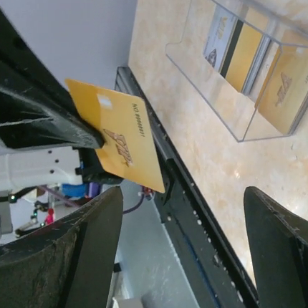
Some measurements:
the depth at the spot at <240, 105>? 36.9 cm.
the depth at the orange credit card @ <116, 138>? 19.9 cm.
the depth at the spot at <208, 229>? 47.1 cm.
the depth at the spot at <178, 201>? 54.8 cm.
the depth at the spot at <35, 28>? 71.5 cm.
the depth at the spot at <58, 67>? 79.1 cm.
